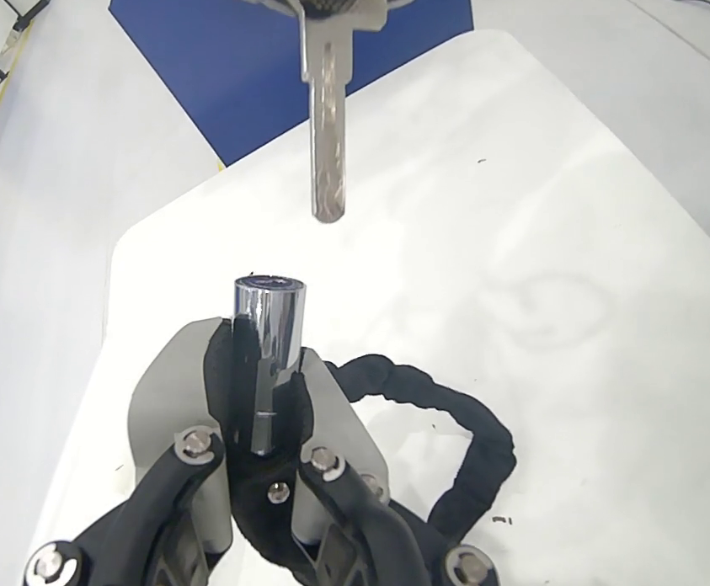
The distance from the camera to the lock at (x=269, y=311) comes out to 0.106 m.
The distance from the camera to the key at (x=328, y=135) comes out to 0.088 m.
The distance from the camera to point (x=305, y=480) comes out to 0.079 m.
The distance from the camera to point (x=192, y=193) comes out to 0.594 m.
